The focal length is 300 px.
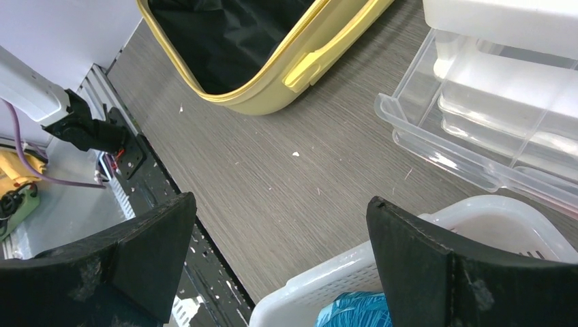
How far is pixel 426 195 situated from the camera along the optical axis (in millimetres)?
326

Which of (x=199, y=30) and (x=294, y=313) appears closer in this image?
(x=294, y=313)

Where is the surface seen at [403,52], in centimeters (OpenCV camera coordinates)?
(15.0, -14.6, 37.2)

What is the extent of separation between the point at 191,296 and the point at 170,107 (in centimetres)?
36.0

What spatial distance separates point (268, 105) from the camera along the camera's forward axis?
38.3cm

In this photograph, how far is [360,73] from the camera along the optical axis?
15.61 inches

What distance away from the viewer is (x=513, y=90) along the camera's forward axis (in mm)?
187

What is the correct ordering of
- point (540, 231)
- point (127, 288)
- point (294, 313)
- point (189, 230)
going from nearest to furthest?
point (127, 288) → point (189, 230) → point (540, 231) → point (294, 313)

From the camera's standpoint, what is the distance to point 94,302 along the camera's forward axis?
0.072m

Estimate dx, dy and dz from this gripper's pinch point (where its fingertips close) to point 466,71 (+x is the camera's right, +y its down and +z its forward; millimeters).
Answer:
(129, -84, 53)

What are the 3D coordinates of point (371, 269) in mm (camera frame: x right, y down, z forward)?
(76, 90, 257)

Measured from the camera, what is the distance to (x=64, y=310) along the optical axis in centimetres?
6.3

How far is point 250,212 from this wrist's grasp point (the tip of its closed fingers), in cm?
30.1

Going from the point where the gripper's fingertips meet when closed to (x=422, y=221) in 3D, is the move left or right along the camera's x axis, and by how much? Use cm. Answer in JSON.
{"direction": "right", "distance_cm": 5.3}

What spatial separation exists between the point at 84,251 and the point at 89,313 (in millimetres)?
15

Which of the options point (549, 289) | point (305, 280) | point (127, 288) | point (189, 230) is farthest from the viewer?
point (305, 280)

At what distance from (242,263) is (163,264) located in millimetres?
335

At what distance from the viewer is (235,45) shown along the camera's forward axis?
1.663 feet

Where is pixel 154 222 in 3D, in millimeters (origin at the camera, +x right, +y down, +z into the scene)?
(-47, 20, 105)

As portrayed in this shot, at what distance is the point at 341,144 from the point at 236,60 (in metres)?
0.236

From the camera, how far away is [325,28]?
1.074 ft

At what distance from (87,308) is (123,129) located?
25.71 inches

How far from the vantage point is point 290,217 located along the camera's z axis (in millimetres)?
407

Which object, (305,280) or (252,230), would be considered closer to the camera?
(305,280)

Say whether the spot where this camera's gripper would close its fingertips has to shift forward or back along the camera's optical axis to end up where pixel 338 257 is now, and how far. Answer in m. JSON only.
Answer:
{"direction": "forward", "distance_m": 0.108}

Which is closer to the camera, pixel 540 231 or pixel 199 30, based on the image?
pixel 540 231

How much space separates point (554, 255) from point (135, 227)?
0.802 feet
